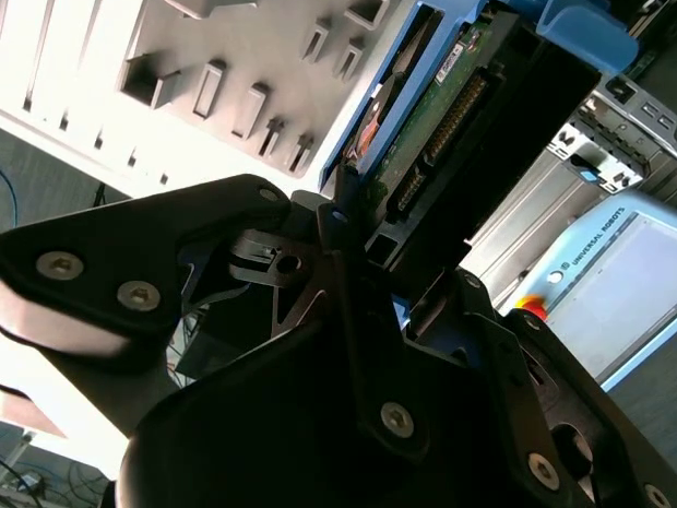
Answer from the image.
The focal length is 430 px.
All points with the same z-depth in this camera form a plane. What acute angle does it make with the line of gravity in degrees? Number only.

57

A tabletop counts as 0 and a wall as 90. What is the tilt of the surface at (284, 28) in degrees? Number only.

0

